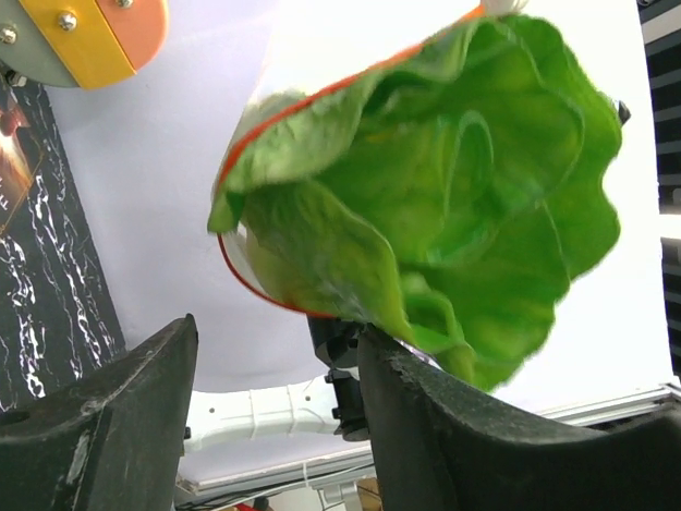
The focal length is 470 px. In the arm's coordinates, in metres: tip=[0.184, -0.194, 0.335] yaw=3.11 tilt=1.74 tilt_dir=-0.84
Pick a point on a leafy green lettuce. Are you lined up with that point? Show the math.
Leafy green lettuce: at (415, 196)
Where the gripper would land if lowered vertically: left of the image
Gap right in the image ≈ -0.029 m, after correcting for the viewing angle (in raw pixels, the point is right of the landing spot)
Gap up in the image ≈ 0.000 m
Image right, in the arm's axes = (cos(yaw), sin(yaw)) = (cos(3.11), sin(3.11)) = (-1.000, 0.032)
Image up, in the arm's axes = (-sin(yaw), cos(yaw)) = (-0.032, -1.000)
Move = gap right × image right + gap up × image up = -0.029 × (-1.000, 0.032) + 0.000 × (-0.032, -1.000) = (0.029, -0.001) m
Target = tip + move = (0.184, -0.194) + (0.029, -0.001) = (0.213, -0.195) m
Length of the move = √(0.029² + (-0.001)²) = 0.029 m
Lined up (within 0.02 m)? 0.029 ≥ 0.02, so no
